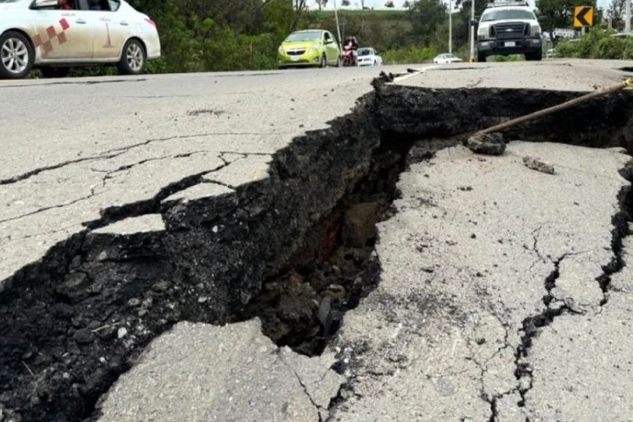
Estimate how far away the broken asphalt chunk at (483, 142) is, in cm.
414.5
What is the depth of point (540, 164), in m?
3.881
